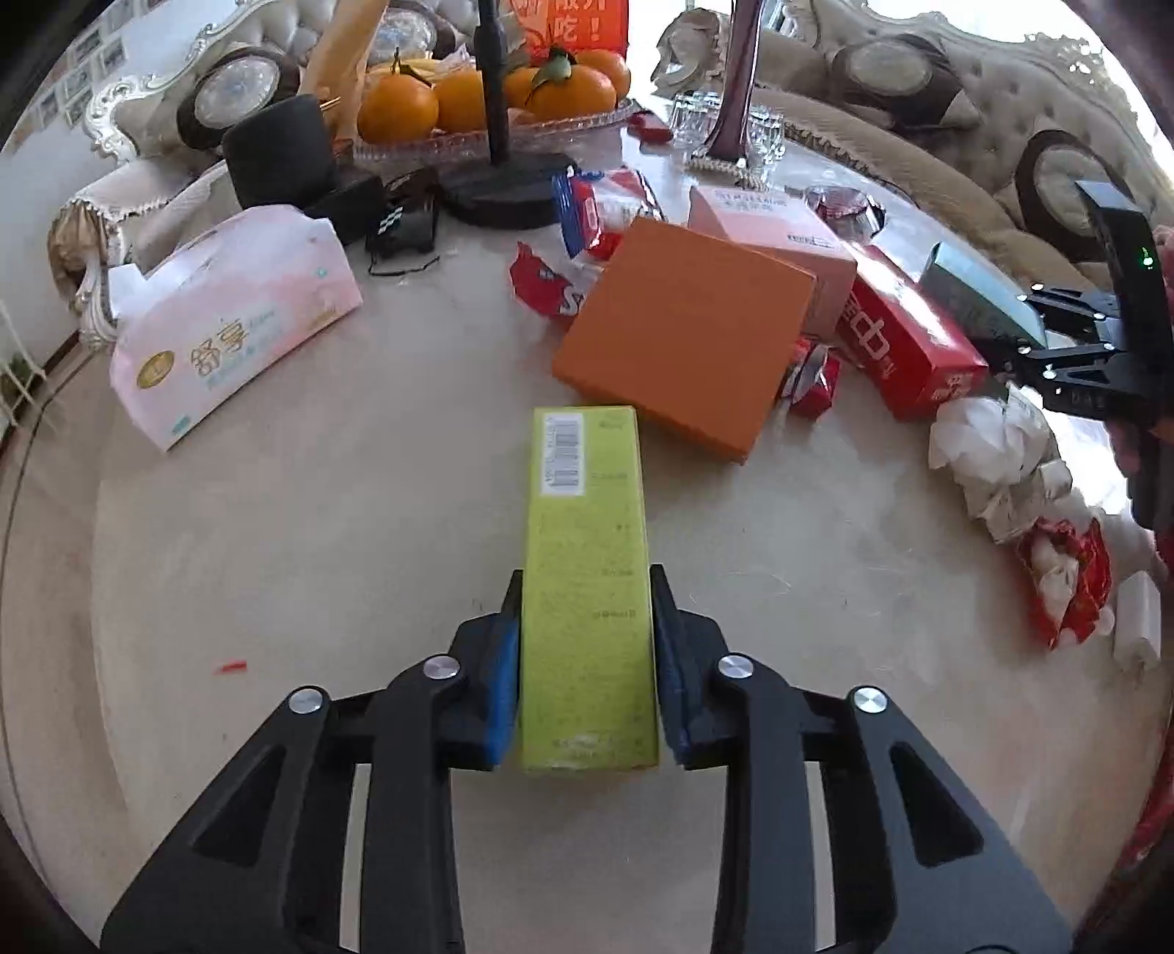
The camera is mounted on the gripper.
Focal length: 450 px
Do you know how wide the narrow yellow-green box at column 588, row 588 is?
2.9 cm

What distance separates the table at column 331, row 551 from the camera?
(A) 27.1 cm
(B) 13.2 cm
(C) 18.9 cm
B

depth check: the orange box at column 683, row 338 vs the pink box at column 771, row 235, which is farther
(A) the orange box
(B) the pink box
B

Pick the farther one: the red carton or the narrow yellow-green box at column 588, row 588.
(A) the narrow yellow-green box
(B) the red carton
B

